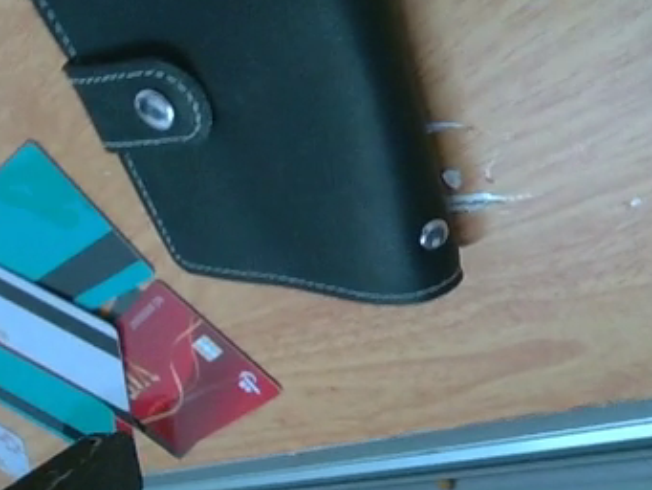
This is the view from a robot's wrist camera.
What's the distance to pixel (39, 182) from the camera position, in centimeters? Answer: Looks like 23 cm.
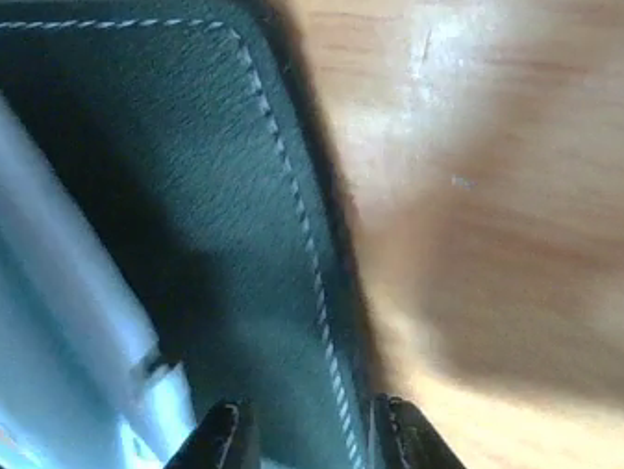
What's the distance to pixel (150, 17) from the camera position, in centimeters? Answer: Looks like 8 cm.
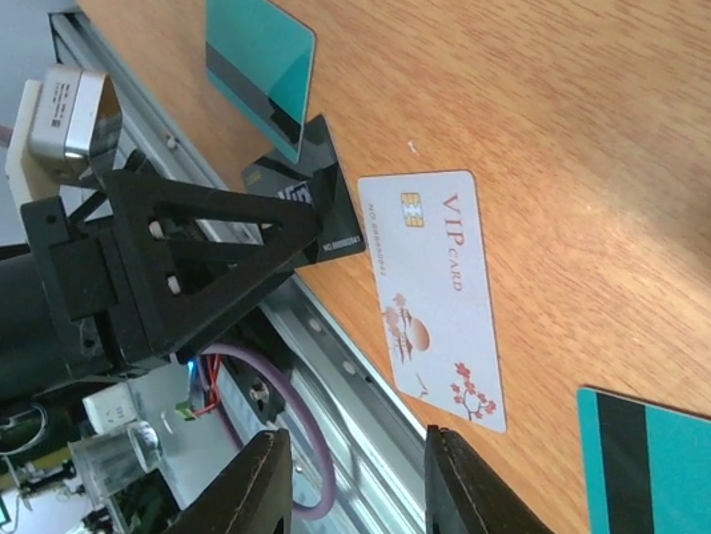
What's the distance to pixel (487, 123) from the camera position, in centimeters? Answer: Looks like 14 cm.
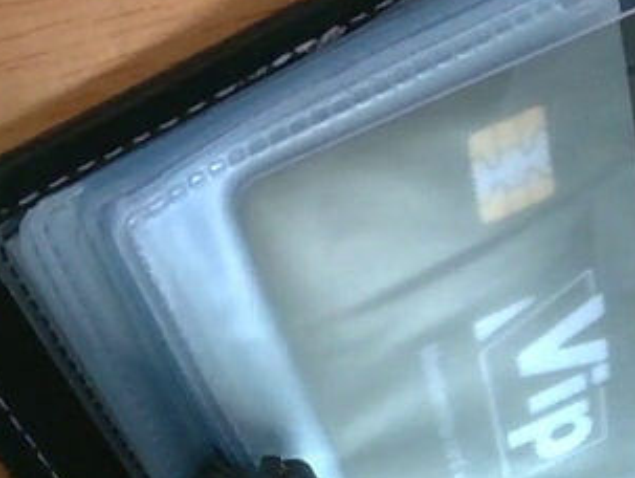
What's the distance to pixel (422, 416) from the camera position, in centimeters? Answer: Looks like 10 cm.
